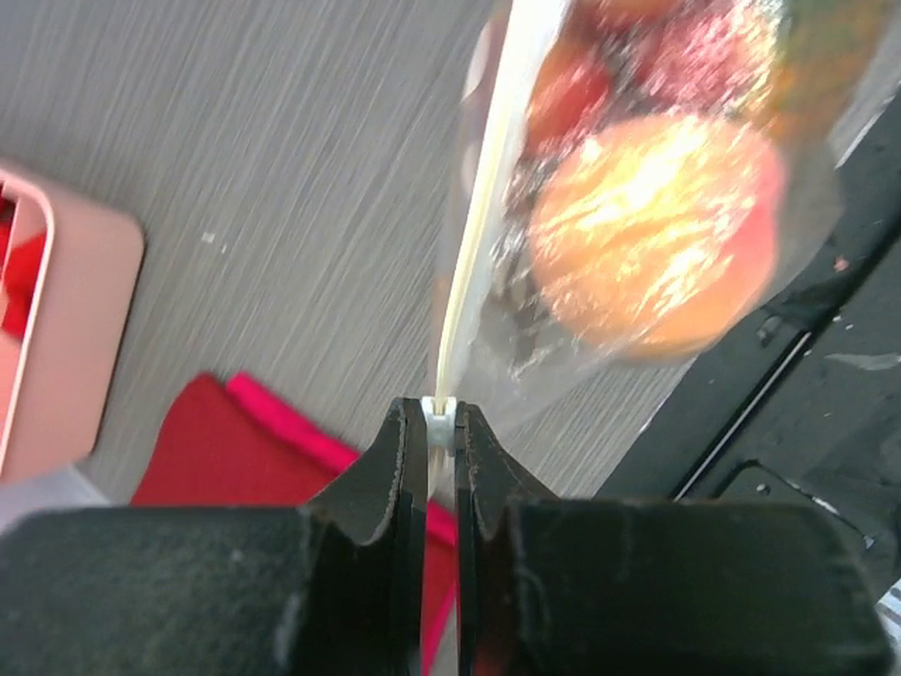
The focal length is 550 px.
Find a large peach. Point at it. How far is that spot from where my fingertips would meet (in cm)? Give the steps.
Where the fingertips would meet: at (439, 409), depth ≈ 14.9 cm
Large peach: at (652, 228), depth ≈ 14.8 cm
Forward = object depth - fingertip depth = 14.8 - 14.9 = -0.1 cm
Right of the fingertips ≈ 5.7 cm
Down from the fingertips ≈ -4.8 cm
Straight-line distance = sqrt(forward^2 + right^2 + down^2) = sqrt((-0.1)^2 + 5.7^2 + (-4.8)^2) = 7.5 cm
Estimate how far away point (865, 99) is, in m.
0.278
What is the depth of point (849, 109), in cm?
28.0
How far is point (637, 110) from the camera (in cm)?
14.6
